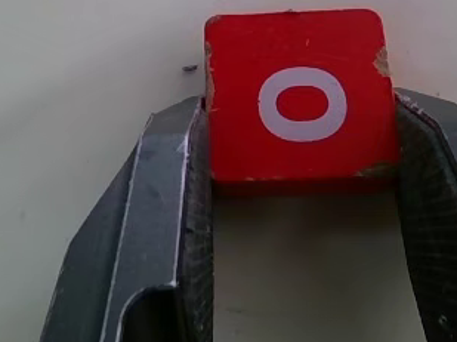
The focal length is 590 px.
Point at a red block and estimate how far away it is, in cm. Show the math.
Position in the image: (300, 99)
Endpoints: (208, 106), (394, 97)
Size in the image = √((394 - 208)² + (106 - 97)²) = 186 px
Actual size ≈ 3.0 cm
Depth = focal length · actual size / size in the image = 590 · 3.0 / 186 = 9.5 cm
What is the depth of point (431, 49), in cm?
11.5
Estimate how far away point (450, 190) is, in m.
0.069
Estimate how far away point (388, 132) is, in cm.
9.2
